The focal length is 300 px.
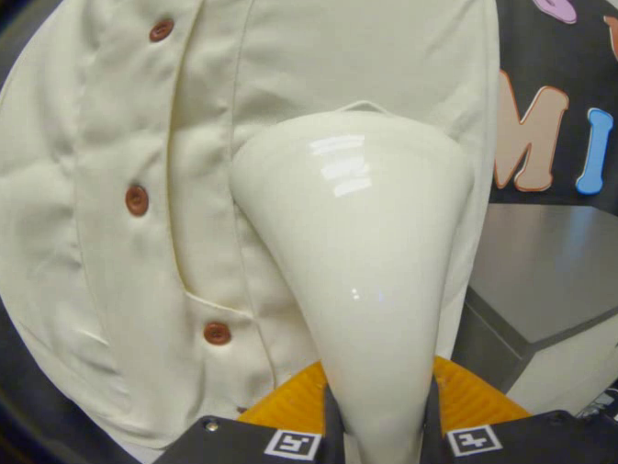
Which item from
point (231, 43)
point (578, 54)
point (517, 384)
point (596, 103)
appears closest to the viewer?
point (231, 43)

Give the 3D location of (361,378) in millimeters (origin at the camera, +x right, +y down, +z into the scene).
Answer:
(16, 61, 97)

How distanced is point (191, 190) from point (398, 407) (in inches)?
5.39

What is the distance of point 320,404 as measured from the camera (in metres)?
0.095

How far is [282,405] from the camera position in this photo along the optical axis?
0.312 ft

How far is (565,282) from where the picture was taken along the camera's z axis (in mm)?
184

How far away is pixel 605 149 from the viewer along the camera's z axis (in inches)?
20.88

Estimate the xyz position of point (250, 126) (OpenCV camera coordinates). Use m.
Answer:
(-0.030, -0.055, 0.131)

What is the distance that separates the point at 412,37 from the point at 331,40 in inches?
1.70

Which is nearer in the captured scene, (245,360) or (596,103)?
(245,360)

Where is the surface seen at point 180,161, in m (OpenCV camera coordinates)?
(-0.064, -0.038, 0.133)

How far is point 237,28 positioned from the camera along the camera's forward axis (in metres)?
0.116

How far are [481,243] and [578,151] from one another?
64.1 cm

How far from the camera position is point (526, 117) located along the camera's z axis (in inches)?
19.24

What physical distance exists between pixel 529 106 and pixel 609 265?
49.1 cm

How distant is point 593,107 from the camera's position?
476mm

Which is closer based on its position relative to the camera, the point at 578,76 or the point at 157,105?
the point at 157,105

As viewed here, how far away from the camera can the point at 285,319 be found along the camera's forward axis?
149 mm

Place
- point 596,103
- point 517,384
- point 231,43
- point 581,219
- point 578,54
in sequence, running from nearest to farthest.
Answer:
point 231,43, point 517,384, point 581,219, point 578,54, point 596,103

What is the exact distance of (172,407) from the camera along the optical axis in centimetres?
16.3

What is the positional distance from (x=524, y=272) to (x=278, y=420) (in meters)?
0.238

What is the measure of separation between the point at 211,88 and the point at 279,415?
159 mm

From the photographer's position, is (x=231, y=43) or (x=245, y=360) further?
(x=245, y=360)
